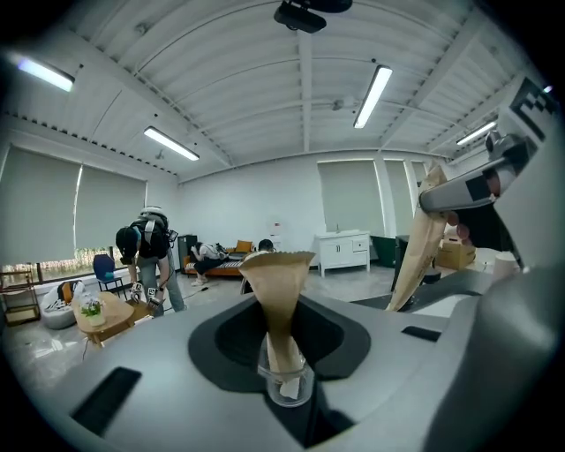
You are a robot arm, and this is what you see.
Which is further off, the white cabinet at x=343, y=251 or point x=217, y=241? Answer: Point x=217, y=241.
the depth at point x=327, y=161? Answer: Roughly 2.82 meters.
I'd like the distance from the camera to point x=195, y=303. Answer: Roughly 1.61 meters.
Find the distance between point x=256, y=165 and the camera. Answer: Roughly 3.01 meters.
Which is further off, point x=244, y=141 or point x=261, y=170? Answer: Point x=261, y=170.
